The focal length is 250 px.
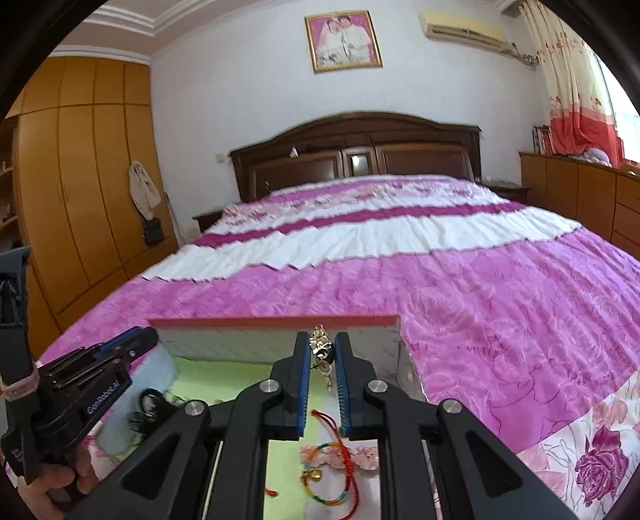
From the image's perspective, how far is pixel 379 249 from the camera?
51.5 cm

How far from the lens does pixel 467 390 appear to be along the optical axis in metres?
0.174

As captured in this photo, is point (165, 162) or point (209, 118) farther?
point (165, 162)

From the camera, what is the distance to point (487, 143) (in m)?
1.451

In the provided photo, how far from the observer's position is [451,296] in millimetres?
298

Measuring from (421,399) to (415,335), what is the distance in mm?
123

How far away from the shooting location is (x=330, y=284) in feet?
1.314

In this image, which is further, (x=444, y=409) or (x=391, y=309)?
(x=391, y=309)

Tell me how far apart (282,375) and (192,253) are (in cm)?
78.7

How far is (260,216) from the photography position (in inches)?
46.66

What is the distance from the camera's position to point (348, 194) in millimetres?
1230

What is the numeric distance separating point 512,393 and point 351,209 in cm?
86.9

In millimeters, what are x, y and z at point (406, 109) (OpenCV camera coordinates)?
(653, -1289, 1475)

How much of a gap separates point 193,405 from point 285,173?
73.95 inches

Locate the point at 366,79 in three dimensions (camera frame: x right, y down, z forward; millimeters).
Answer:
(351, -1529, 1403)

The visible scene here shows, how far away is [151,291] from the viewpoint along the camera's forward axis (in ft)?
1.663

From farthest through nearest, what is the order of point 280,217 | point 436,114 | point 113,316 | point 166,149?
point 166,149
point 436,114
point 280,217
point 113,316
